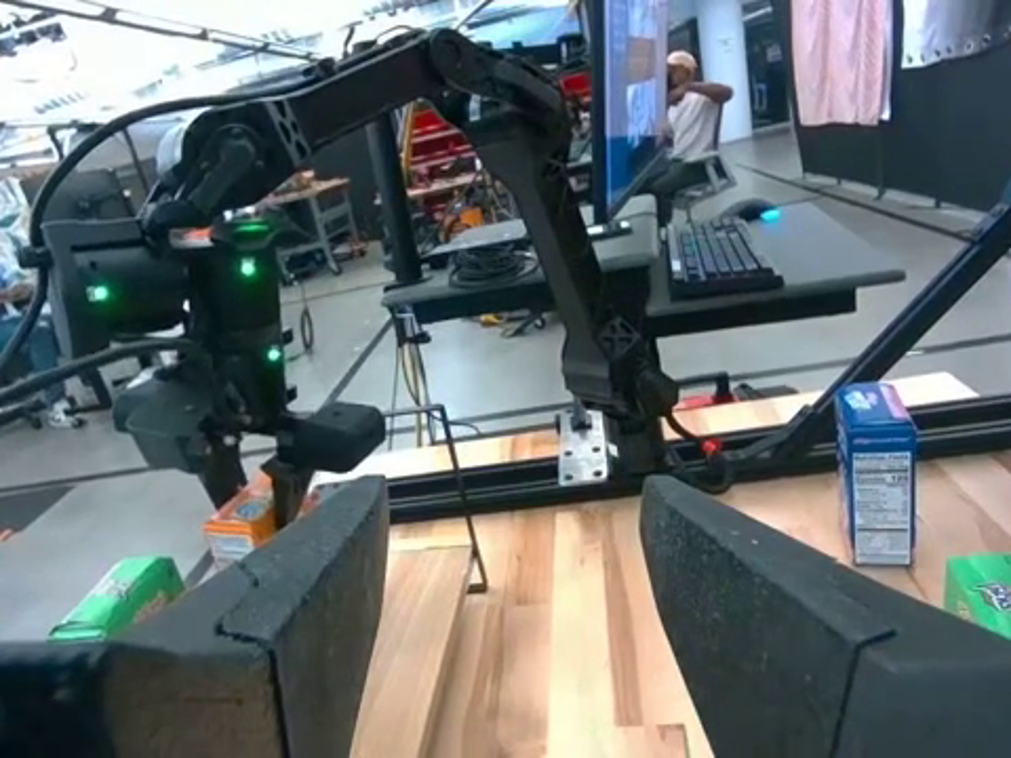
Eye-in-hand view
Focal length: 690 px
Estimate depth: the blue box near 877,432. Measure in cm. around 48.0 cm
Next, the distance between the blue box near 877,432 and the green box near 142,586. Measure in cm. around 50.4 cm
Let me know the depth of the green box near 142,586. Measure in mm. around 418 mm
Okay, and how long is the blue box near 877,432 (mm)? around 139 mm
